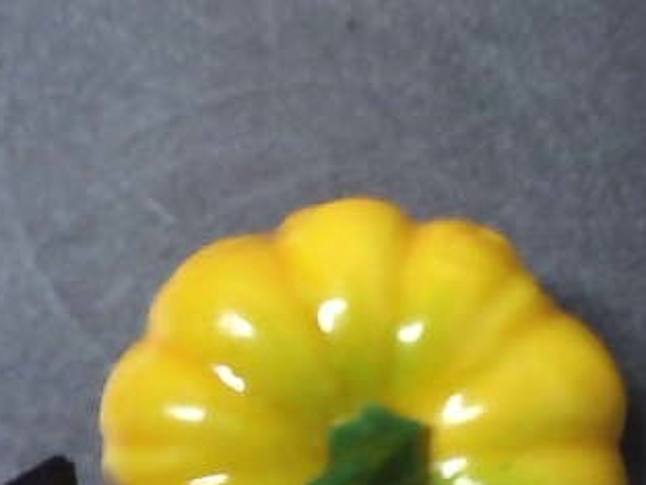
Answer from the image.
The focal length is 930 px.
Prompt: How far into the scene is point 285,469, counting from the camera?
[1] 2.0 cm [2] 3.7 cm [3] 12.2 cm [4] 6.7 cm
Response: 3

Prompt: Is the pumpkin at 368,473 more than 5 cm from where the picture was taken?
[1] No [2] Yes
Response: 2

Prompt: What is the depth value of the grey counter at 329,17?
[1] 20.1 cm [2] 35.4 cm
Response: 1

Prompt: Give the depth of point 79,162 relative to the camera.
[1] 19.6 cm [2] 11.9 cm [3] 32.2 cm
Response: 1

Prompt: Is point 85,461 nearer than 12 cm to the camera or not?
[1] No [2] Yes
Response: 1

